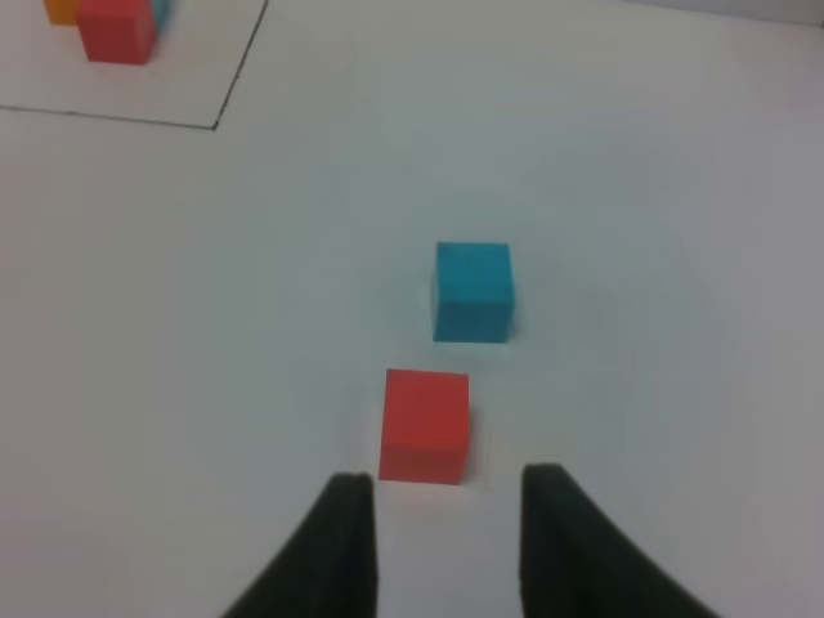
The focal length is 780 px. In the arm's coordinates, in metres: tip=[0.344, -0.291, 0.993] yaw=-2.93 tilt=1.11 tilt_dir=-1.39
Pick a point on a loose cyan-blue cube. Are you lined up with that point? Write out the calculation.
Loose cyan-blue cube: at (473, 291)
Spot straight below the gripper: below the picture
Offset right in the picture ≈ 0.049 m
Offset up in the picture ≈ 0.219 m
Picture right, in the arm's axes = (cos(yaw), sin(yaw)) = (cos(-2.93), sin(-2.93)) = (-0.978, -0.210)
Picture up, in the arm's axes = (-sin(yaw), cos(yaw)) = (0.210, -0.978)
Move = offset right * picture right + offset up * picture up = 0.049 * (-0.978, -0.210) + 0.219 * (0.210, -0.978) = (-0.002, -0.224) m
Goal = tip + move = (0.344, -0.291) + (-0.002, -0.224) = (0.342, -0.515) m
Length of the move = sqrt((-0.002)^2 + (-0.224)^2) = 0.224 m
Lined up (within 0.02 m)? 0.224 >= 0.02, so no
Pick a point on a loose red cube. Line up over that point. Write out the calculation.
Loose red cube: at (425, 426)
Spot straight below the gripper: below the picture
Offset right in the picture ≈ 0.023 m
Offset up in the picture ≈ 0.139 m
Picture right, in the arm's axes = (cos(yaw), sin(yaw)) = (cos(-2.93), sin(-2.93)) = (-0.978, -0.210)
Picture up, in the arm's axes = (-sin(yaw), cos(yaw)) = (0.210, -0.978)
Move = offset right * picture right + offset up * picture up = 0.023 * (-0.978, -0.210) + 0.139 * (0.210, -0.978) = (0.007, -0.141) m
Goal = tip + move = (0.344, -0.291) + (0.007, -0.141) = (0.351, -0.432) m
Length of the move = sqrt(0.007^2 + (-0.141)^2) = 0.141 m
Lined up before moving (within 0.02 m)? 0.141 >= 0.02, so no
